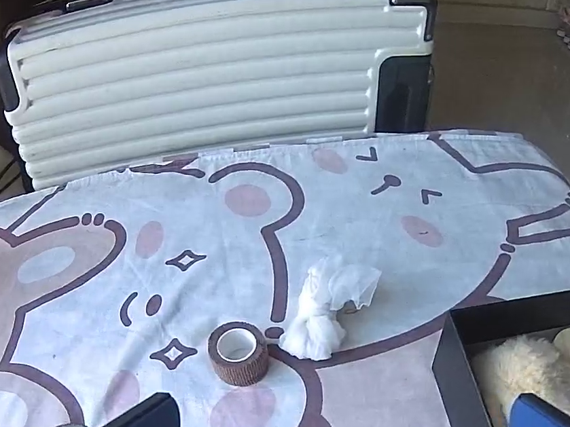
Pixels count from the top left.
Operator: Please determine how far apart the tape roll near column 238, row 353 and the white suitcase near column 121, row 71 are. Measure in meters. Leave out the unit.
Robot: 0.319
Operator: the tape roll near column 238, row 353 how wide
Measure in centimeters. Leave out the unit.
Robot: 4.3
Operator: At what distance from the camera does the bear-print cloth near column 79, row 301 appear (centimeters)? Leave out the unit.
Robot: 41.9
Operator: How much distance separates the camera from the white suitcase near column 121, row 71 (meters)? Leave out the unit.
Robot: 0.453
